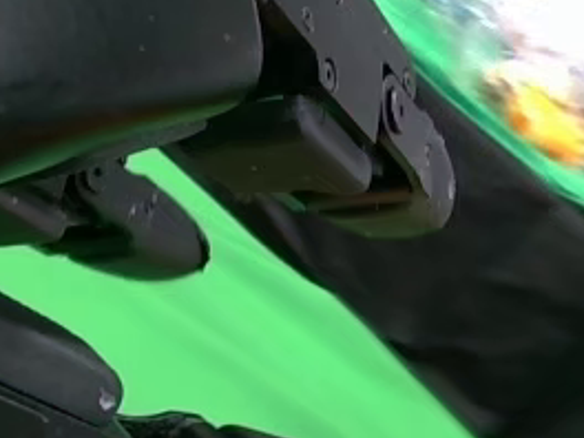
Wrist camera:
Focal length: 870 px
**Question:** Give the depth of the spot at <180, 405> relative to the camera. Measure in meters.
**Answer:** 0.379

**Question:** What is the distance between the spot at <180, 405> and the spot at <576, 341>, measured point to point? Measure in meters.
**Answer:** 0.586

**Question:** How far is the spot at <355, 47> from where the picture was taken? Measure in meters.
**Answer:** 0.117

**Question:** What's the z-distance of the spot at <34, 421> from the camera? Measure in meters.
**Answer:** 0.075

**Question:** how far away is the spot at <5, 100> from the camera in this shot
Measure in meters.
**Answer:** 0.059

**Question:** I want to know how far the spot at <494, 363> is from the camera. Measure in meters.
**Answer:** 0.898

